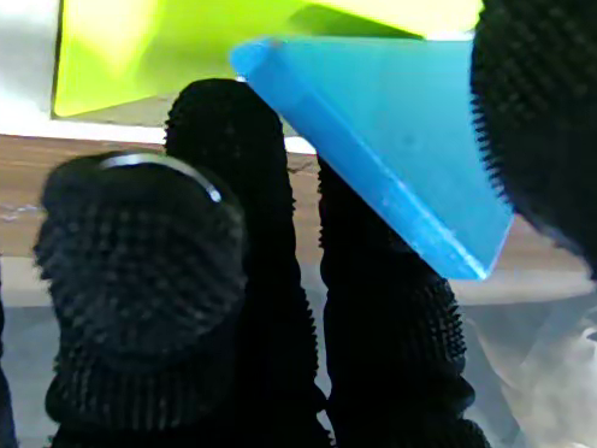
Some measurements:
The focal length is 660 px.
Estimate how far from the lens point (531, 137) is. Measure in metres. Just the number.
0.066
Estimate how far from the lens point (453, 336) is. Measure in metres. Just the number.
0.131
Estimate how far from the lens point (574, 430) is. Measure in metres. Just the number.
0.610
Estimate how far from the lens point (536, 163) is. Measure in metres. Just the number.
0.066
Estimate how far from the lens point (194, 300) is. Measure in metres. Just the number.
0.065
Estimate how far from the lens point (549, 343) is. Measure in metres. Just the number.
0.612
